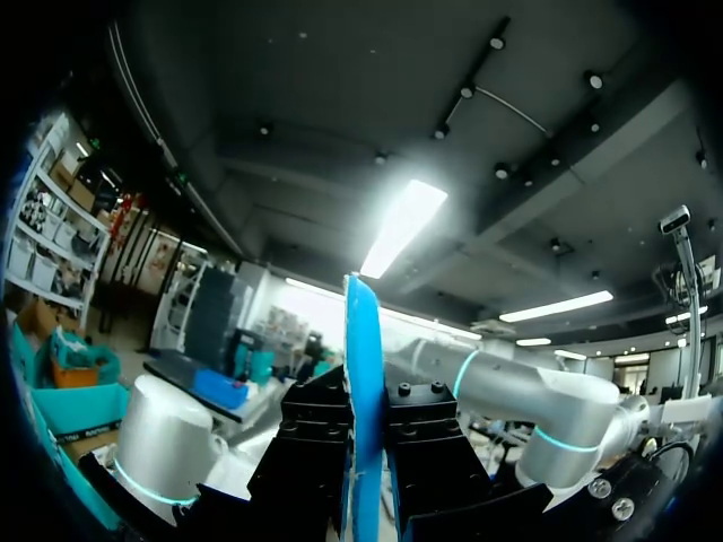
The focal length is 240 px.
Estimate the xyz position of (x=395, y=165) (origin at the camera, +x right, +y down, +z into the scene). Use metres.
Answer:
(0.279, -1.146, 2.236)

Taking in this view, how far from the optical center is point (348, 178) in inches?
93.60

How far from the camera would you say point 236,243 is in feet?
12.614

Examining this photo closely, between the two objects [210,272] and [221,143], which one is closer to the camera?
[210,272]

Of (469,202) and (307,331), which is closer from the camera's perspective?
(469,202)

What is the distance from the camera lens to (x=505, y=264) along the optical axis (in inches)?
116.75

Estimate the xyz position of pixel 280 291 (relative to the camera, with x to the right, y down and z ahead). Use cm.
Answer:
(-186.8, 29.6, 485.1)

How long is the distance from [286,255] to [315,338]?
69.61 inches

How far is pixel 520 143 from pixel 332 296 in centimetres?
429.9

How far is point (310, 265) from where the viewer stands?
184.45 inches

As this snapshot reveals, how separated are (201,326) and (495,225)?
9.023 feet

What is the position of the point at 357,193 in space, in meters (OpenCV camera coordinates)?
(-0.118, -0.905, 2.457)

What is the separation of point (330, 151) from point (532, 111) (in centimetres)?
199.2

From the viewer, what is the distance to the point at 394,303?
188.59 inches

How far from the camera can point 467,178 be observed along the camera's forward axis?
209.1cm

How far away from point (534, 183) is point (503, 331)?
413.2cm

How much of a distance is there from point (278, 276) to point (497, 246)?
4.249 meters

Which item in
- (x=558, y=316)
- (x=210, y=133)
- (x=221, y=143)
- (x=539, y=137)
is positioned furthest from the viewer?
(x=558, y=316)

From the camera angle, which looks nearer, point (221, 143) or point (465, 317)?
point (221, 143)

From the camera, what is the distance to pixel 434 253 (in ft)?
11.099

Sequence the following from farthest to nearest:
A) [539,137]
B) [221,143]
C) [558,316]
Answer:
1. [558,316]
2. [221,143]
3. [539,137]

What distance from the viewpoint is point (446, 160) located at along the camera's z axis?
197.4 cm

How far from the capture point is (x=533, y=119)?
118.1cm
